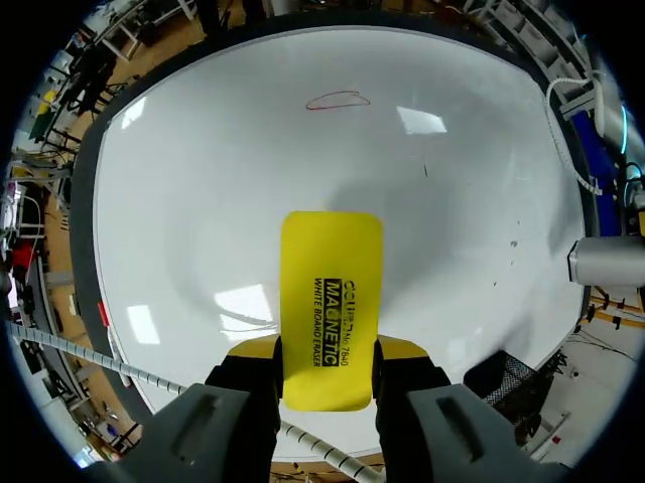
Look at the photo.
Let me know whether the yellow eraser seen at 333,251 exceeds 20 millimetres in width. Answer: yep
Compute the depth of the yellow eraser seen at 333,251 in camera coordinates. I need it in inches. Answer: Approximately 4 inches.
